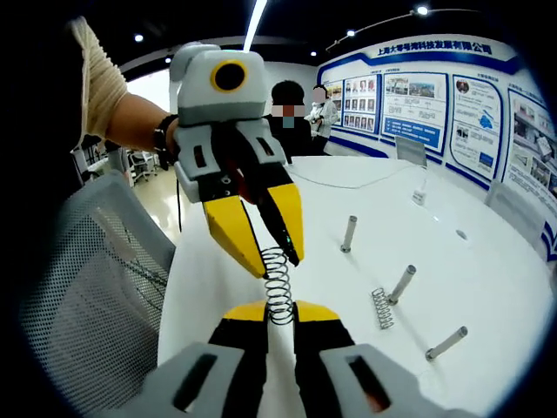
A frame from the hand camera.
(1) Judging by depth only, is the point at x=323, y=204 nearer to the viewer than the point at x=328, y=113? Reply YES or NO.
Solution: YES
(2) Is it the case that the point at x=385, y=151 is closer to the camera than the point at x=243, y=64? Reply YES or NO.
Solution: NO
(3) Depth estimate for the point at x=363, y=88, please. (in feet) Answer in a sentence.
Solution: The point at x=363, y=88 sits 8.0 ft from the camera.
(4) How far off is the point at x=393, y=99 from whoever took this picture, in feet? Answer in a sentence.
Solution: Looking through the camera, the point at x=393, y=99 is about 6.2 ft away.
(5) Are the camera and the point at x=146, y=219 separated by more than 1 ft? Reply YES or NO.
Solution: NO
